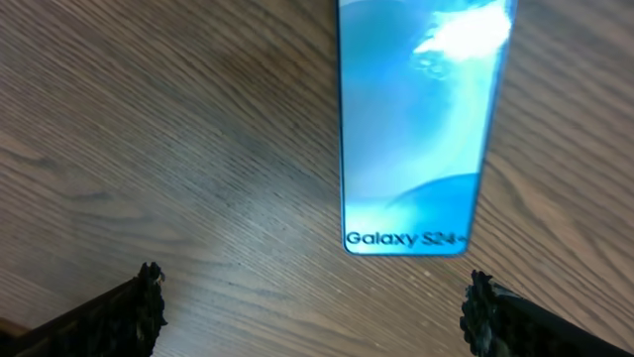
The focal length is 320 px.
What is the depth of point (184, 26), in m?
0.16
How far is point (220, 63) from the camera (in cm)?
16.7
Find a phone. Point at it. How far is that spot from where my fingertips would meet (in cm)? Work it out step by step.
Where the fingertips would meet: at (314, 293), depth ≈ 9.5 cm
Phone: at (416, 128), depth ≈ 16.5 cm
Forward = object depth - fingertip depth = 16.5 - 9.5 = 7.0 cm
Right of the fingertips ≈ 5.1 cm
Down from the fingertips ≈ -6.0 cm
Straight-line distance = √(forward² + right² + down²) = √(7.0² + 5.1² + (-6.0)²) = 10.5 cm
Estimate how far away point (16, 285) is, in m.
0.26
